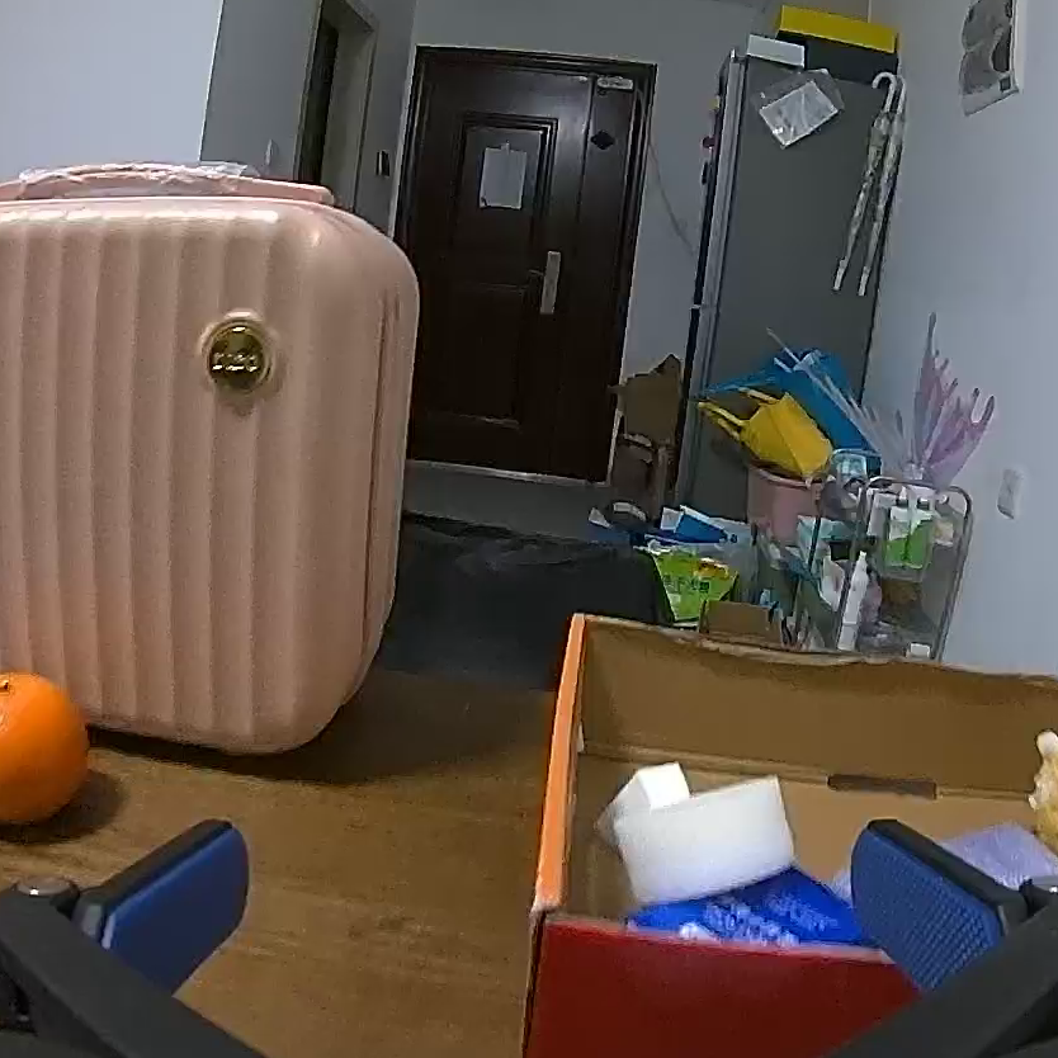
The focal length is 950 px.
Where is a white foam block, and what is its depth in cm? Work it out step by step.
Pixel: (704, 822)
Edges: (625, 865), (788, 823)
Apparent size = √((788 - 625)² + (865 - 823)²) = 168 px
Actual size ≈ 5.6 cm
Distance = focal length · actual size / apparent size = 950 · 5.6 / 168 = 31.7 cm
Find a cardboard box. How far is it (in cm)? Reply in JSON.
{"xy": [692, 1000], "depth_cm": 21.8}
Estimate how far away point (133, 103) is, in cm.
220.1
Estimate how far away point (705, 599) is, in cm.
258.7
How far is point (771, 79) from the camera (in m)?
2.532
